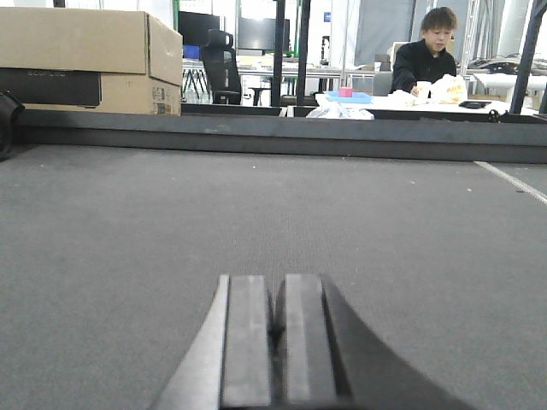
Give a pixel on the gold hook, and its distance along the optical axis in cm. I can't spot any gold hook.
